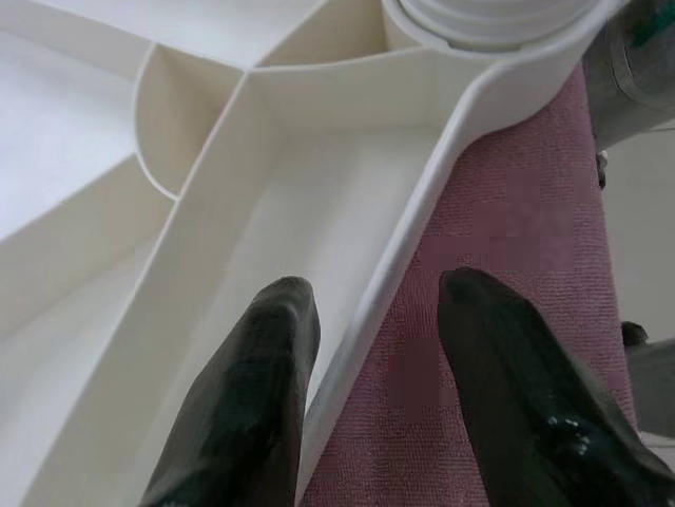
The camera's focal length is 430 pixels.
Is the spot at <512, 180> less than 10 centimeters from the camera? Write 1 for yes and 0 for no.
0
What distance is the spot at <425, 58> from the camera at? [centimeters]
Somewhere near 11.9 centimeters.
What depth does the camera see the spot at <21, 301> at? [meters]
0.166 meters or so.
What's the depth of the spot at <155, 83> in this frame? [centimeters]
Its depth is about 13.9 centimeters.
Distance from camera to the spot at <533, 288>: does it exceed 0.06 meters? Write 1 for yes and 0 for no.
1
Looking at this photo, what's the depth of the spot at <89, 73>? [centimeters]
Depth: 20.6 centimeters.
